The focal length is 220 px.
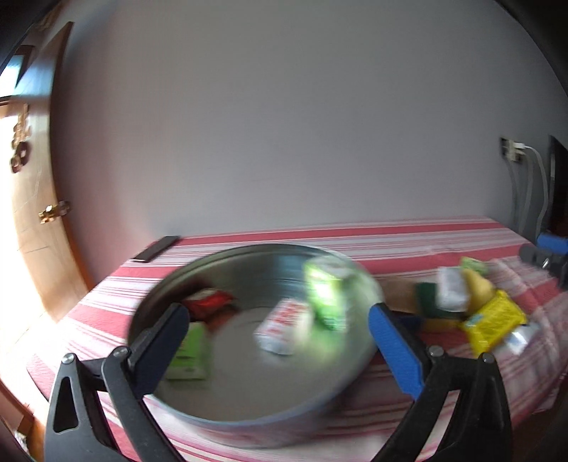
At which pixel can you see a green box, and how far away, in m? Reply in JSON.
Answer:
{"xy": [190, 352], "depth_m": 0.178}

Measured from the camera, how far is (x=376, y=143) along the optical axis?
459mm

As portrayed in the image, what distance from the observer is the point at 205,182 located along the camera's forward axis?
1.772ft

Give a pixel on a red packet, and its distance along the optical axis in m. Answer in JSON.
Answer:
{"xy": [209, 302], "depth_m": 0.255}

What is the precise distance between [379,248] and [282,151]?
315 millimetres

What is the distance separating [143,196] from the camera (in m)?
0.570

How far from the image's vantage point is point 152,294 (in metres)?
0.227

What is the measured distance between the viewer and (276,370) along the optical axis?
0.184 metres

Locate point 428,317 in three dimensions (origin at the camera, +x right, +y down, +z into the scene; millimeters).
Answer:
(155, 76, 175)

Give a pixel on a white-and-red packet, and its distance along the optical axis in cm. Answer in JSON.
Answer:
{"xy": [284, 327], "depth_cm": 20.1}

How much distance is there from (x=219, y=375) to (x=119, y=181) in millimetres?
685

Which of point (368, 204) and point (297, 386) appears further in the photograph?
point (368, 204)

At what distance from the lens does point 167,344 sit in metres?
0.081

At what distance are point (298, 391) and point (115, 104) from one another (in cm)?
85.2

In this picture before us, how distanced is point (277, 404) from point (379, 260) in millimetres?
287

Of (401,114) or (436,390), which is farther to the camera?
(401,114)

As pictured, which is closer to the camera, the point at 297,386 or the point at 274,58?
the point at 297,386

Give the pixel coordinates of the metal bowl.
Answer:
[249, 419]

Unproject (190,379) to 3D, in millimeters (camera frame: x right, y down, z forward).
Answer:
(-84, 130, 166)

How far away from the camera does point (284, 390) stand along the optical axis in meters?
0.160

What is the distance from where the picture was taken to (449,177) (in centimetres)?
46.1
